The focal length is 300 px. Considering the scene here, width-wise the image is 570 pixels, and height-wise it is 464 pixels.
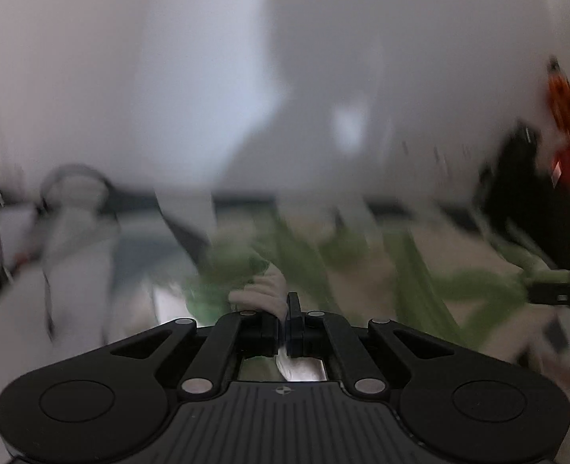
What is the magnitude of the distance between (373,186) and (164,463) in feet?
1.957

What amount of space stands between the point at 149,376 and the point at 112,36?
49.1cm

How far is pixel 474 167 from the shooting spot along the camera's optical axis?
608 mm

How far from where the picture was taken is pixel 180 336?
8.4 cm

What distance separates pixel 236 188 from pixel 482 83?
0.580m

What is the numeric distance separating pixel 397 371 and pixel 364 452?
3.4cm

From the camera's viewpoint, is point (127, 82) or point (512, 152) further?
point (512, 152)

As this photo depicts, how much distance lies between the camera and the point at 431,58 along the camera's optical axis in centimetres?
44.5

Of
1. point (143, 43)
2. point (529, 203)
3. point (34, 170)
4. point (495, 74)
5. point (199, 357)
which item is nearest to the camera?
point (199, 357)

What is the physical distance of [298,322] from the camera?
0.360ft

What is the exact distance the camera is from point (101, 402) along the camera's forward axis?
0.048 meters

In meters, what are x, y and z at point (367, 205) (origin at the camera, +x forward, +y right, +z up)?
(0.534, 0.152, 0.049)

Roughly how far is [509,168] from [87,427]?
2.585 ft

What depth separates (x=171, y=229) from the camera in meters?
0.392

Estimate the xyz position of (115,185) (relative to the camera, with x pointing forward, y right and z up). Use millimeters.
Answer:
(451, -294, 80)

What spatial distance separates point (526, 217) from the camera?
0.599 metres

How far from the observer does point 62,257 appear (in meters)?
0.308

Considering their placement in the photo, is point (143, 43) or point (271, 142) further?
point (271, 142)

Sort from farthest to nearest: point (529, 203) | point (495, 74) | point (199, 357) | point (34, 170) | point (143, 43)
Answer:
point (529, 203), point (495, 74), point (34, 170), point (143, 43), point (199, 357)

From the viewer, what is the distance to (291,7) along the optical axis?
0.365 m

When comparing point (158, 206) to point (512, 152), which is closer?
point (158, 206)

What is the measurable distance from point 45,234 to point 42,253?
45 millimetres

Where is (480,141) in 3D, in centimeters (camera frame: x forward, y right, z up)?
(57.0, 46.8, 21.3)
